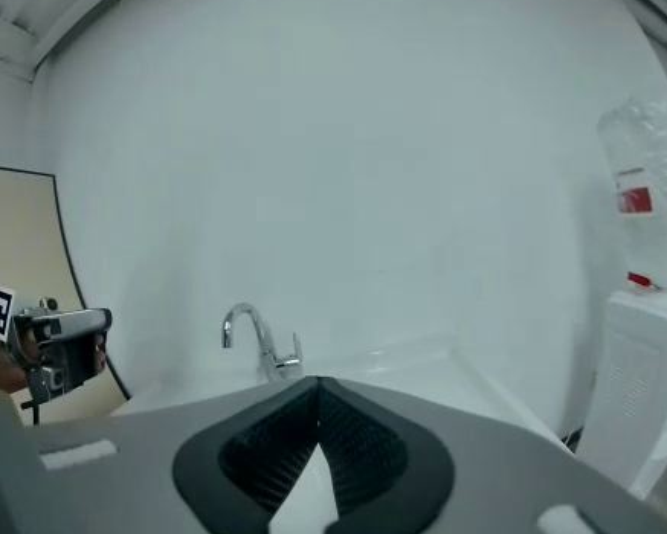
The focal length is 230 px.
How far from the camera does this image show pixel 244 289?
63.6 centimetres

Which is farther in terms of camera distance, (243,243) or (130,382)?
(130,382)

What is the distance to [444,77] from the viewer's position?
54.0 centimetres

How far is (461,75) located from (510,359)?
89.9 cm

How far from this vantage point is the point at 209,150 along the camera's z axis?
0.59m

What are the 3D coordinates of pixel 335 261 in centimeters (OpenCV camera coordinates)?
(0.4, -1.4, 61.5)

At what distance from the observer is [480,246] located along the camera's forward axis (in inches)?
23.26

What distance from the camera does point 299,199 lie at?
601mm

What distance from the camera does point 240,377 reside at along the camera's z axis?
658 mm

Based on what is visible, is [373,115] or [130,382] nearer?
[373,115]

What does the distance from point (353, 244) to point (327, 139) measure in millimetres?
296

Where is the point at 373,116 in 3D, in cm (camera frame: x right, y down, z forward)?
(11.2, -41.3, 56.6)

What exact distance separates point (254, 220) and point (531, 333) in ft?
3.05

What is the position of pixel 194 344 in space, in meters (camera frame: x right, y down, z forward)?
(-0.455, 0.255, 0.667)

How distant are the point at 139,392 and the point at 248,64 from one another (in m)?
1.29

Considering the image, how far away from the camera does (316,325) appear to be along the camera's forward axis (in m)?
0.64

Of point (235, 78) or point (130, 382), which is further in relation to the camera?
point (130, 382)

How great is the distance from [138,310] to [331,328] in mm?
697

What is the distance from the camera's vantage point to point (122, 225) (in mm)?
636

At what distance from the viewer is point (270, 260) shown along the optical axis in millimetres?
622

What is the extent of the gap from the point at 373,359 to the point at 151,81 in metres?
1.23
